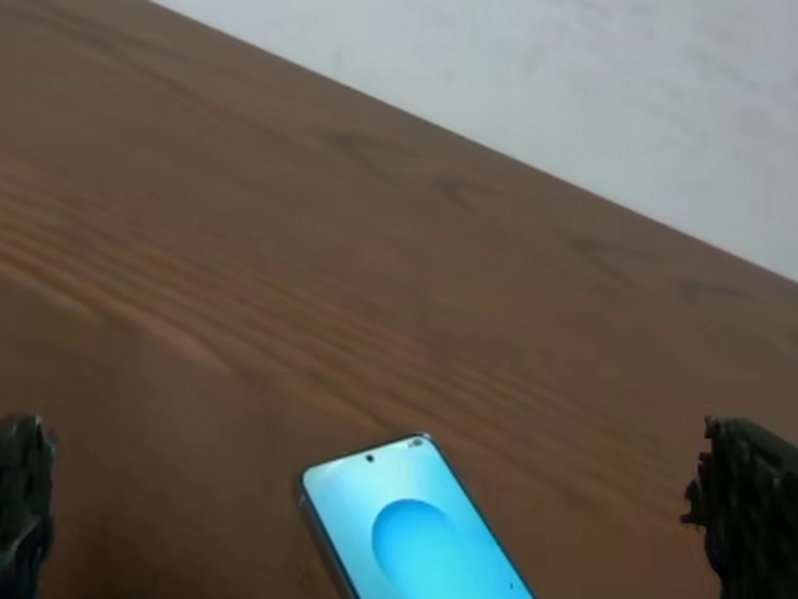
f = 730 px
1. The phone — how much sideways and how much up or down to line up?
right 0.6 in, down 6.5 in
